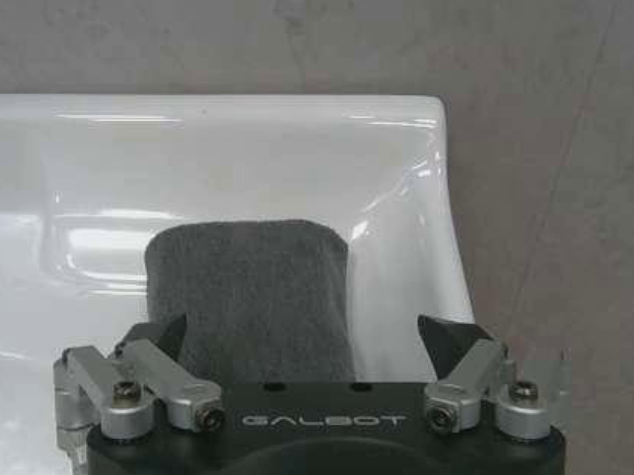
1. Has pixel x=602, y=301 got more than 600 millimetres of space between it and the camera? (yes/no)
no
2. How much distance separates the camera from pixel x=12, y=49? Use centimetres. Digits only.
28
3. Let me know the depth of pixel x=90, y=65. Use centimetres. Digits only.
29
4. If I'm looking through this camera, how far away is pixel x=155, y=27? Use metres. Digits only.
0.27
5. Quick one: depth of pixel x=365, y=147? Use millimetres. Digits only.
292
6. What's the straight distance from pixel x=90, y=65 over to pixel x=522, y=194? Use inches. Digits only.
10
